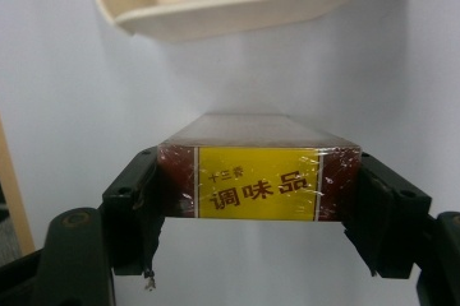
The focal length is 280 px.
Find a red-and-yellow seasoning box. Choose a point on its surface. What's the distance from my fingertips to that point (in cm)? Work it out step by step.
Where the fingertips would meet: pixel (245, 168), depth ≈ 11.2 cm
Red-and-yellow seasoning box: pixel (254, 167), depth ≈ 7.1 cm
Forward = object depth − fingertip depth = 7.1 − 11.2 = -4.1 cm
Right of the fingertips ≈ -0.1 cm
Down from the fingertips ≈ -0.3 cm
Total distance = √(forward² + right² + down²) = √((-4.1)² + (-0.1)² + (-0.3)²) = 4.1 cm
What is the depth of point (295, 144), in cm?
7.5
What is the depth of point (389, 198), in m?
0.064
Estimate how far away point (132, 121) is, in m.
0.207
